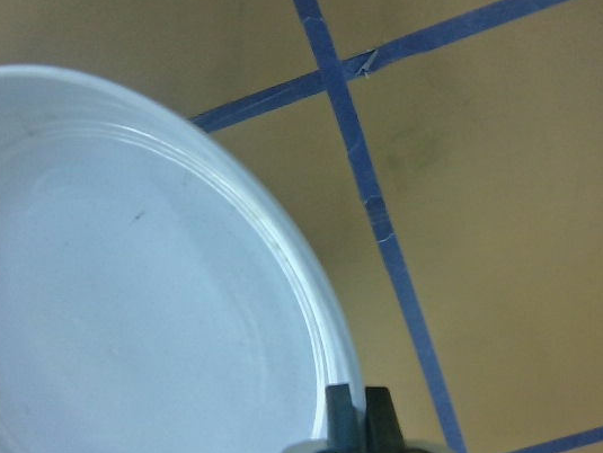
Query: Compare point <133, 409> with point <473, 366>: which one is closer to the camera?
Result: point <133, 409>
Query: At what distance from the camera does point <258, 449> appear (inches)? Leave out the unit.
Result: 8.6
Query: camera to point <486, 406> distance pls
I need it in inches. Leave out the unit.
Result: 11.3
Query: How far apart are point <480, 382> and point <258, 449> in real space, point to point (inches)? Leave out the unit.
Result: 5.2
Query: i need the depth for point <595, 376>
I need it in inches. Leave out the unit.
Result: 11.0
